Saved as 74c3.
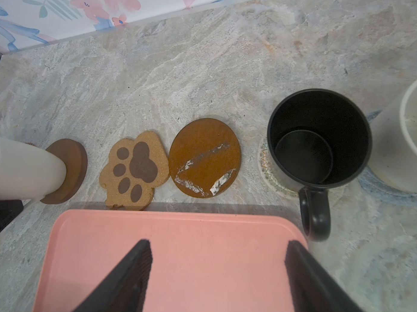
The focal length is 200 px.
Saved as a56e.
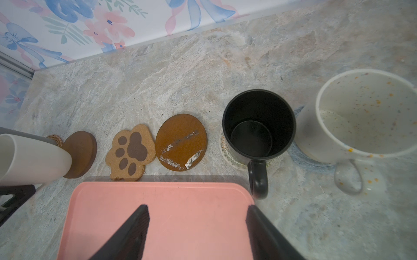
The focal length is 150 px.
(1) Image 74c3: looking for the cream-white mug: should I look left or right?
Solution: left
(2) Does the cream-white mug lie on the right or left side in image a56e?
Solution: right
